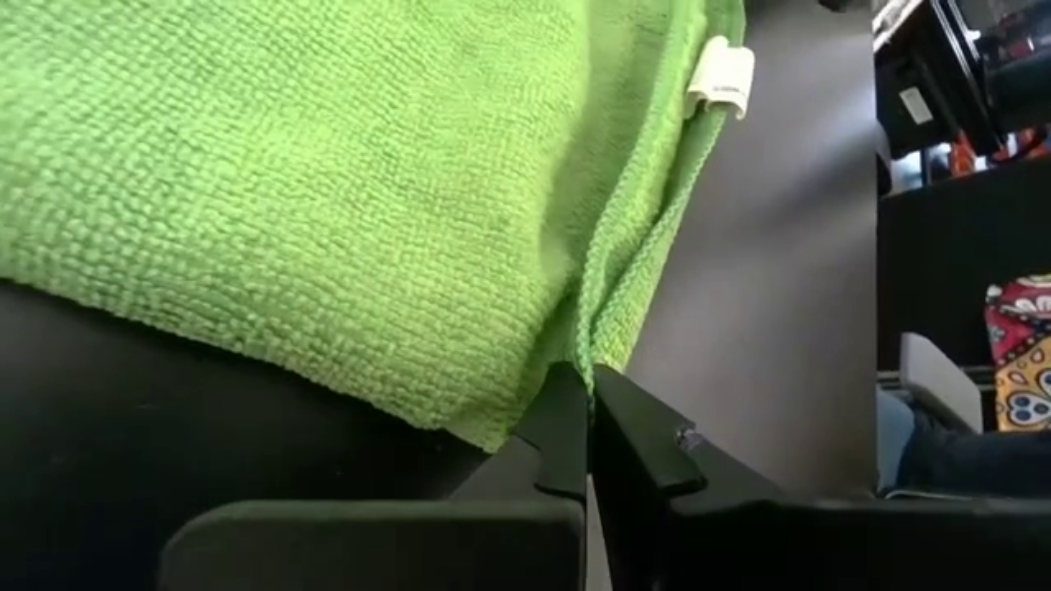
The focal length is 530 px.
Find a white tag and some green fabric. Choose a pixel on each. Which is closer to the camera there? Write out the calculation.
White tag: pixel (720, 82), depth ≈ 14.1 cm
Green fabric: pixel (358, 187), depth ≈ 9.5 cm
Compare the depths: 9.5 < 14.1
Closer: green fabric
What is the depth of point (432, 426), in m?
0.097
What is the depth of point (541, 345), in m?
0.109
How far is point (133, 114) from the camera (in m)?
0.078
